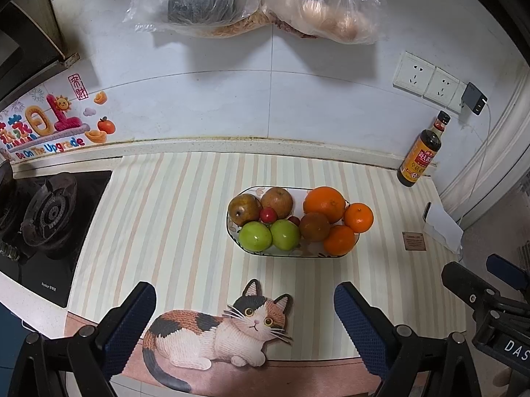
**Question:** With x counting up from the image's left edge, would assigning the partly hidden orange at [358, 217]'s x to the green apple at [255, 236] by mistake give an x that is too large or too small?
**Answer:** Too large

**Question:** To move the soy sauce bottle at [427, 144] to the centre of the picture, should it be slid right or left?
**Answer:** Left

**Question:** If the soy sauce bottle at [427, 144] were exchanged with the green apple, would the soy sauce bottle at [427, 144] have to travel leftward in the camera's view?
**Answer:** Yes

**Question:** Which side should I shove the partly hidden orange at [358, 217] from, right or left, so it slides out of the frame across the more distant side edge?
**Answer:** Right

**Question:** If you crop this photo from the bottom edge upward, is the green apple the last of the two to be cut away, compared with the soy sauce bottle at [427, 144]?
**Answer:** No

